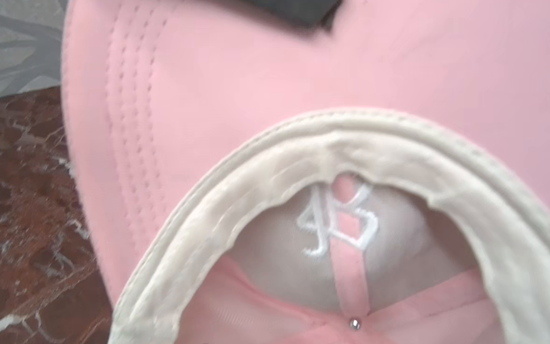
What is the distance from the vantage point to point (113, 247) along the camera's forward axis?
0.388 ft

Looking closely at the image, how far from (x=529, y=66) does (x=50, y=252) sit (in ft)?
1.385

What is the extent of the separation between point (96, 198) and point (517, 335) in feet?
0.468

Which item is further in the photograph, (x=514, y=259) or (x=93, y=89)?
(x=93, y=89)

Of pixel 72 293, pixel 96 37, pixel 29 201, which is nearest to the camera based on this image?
pixel 96 37

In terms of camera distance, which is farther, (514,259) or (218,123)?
(218,123)

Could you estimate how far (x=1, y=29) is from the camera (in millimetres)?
520

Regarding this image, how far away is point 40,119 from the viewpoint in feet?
1.608

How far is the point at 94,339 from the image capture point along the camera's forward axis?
289mm

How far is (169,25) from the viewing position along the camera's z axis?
3.95 inches

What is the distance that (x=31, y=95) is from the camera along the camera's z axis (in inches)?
20.77

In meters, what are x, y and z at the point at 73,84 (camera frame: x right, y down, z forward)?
(-0.070, -0.028, 0.105)

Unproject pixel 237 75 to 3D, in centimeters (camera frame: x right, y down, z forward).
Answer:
(-1.3, -2.9, 10.2)

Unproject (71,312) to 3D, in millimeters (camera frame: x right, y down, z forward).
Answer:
(-204, 131, 301)

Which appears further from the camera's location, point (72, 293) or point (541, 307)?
point (72, 293)

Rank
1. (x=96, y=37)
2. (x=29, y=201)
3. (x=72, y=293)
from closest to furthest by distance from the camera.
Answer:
(x=96, y=37) < (x=72, y=293) < (x=29, y=201)

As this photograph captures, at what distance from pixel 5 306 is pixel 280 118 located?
0.355 metres

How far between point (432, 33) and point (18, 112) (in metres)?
0.613

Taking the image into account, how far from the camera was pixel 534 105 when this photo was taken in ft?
0.275

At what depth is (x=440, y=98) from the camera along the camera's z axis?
0.090 m

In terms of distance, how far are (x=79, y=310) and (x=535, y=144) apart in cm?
36.9

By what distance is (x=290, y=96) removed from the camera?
3.99 inches

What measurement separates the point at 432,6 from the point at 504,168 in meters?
0.044
